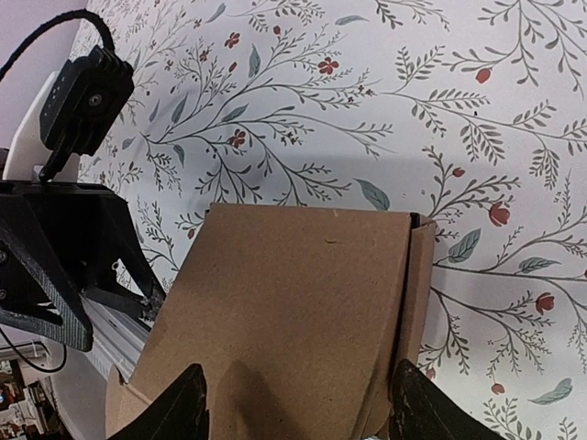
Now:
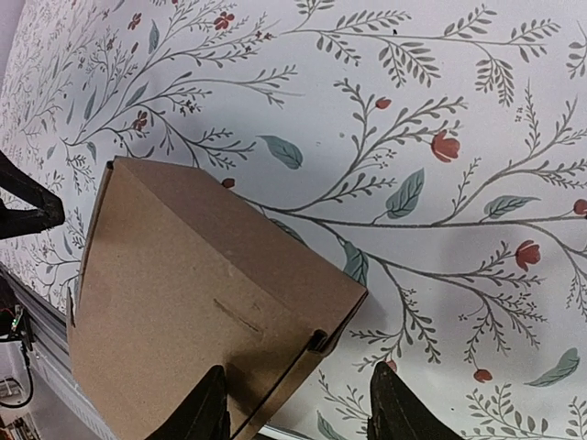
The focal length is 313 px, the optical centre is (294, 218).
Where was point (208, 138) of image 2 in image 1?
[307, 171]
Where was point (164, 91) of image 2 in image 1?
[265, 117]
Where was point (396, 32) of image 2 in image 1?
[476, 114]
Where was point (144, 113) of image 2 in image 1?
[242, 132]
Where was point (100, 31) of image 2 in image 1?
[191, 39]
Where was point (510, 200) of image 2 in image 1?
[539, 261]
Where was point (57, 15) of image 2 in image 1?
[137, 8]
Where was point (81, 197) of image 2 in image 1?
[161, 193]
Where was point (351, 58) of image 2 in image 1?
[438, 129]
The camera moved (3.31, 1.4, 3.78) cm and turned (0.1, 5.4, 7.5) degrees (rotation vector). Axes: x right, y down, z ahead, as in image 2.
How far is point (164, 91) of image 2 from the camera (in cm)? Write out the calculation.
In image 1: (265, 117)
Lens distortion: too large to triangulate
Depth by eye: about 18.1 cm
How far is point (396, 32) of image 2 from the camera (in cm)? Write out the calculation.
In image 1: (476, 114)
Lens distortion: too large to triangulate
Depth by eye: about 11.9 cm
